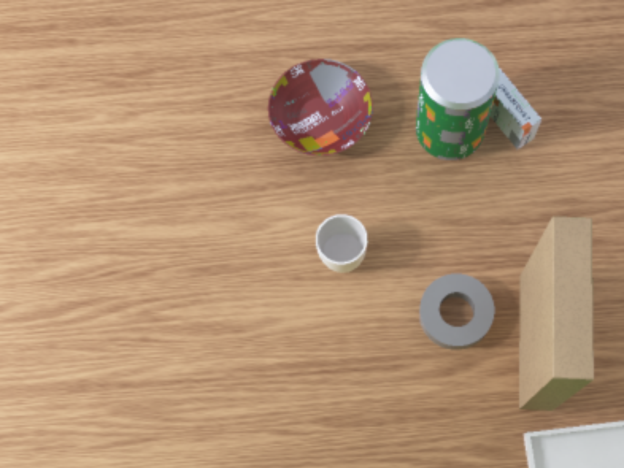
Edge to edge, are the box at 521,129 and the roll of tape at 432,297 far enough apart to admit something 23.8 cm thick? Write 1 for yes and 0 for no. 0
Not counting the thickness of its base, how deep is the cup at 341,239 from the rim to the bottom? about 4.0 cm
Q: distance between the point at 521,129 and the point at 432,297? about 17.4 cm
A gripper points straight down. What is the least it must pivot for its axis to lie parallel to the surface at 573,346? about 90 degrees
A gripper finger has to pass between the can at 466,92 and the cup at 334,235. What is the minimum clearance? about 10.3 cm
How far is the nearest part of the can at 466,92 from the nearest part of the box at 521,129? about 0.7 cm
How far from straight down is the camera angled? about 18 degrees
